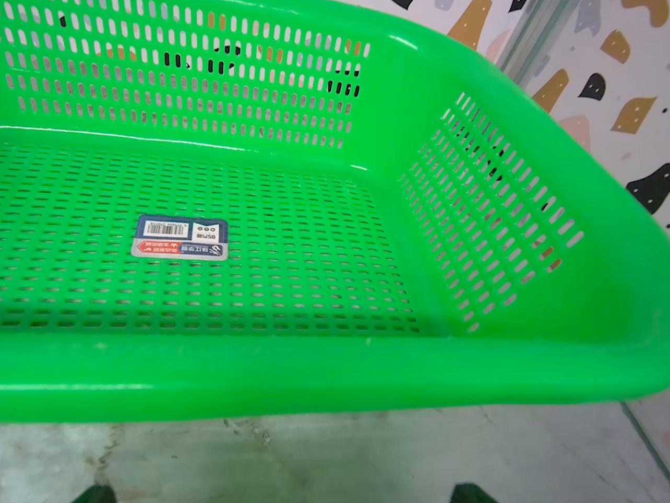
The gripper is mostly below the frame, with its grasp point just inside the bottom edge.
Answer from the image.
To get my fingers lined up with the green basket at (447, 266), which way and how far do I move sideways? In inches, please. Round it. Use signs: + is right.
4

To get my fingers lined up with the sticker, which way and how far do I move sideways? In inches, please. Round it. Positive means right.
-3

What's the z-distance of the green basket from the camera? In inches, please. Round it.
9

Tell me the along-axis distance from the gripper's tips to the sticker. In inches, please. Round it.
6

